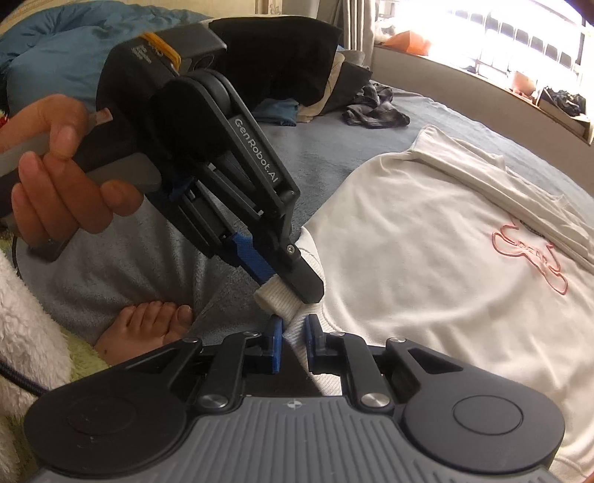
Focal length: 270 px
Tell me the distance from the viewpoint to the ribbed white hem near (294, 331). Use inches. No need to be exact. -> roughly 6 inches
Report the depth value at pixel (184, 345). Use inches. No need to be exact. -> roughly 3 inches
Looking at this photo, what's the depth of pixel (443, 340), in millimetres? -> roughly 186 millimetres
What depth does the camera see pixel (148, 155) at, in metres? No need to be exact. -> roughly 0.13 metres
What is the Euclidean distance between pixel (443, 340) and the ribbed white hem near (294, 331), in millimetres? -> roughly 122 millimetres
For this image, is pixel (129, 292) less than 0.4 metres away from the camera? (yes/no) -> yes
